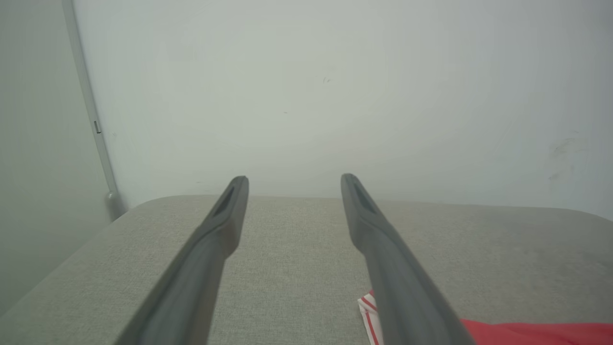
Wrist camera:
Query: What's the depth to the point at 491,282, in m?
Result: 0.304 metres
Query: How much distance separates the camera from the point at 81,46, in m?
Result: 0.604 metres
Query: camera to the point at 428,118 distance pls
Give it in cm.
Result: 65.4 centimetres
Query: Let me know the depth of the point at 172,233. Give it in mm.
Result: 386 millimetres
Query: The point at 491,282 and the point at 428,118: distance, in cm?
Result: 46.3 centimetres
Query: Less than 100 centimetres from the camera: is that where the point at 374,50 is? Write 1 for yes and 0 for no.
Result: 1
